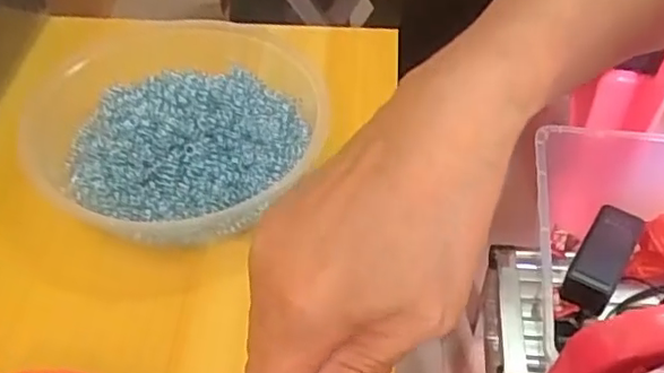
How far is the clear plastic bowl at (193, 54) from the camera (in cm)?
44.9
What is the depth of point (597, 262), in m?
0.734
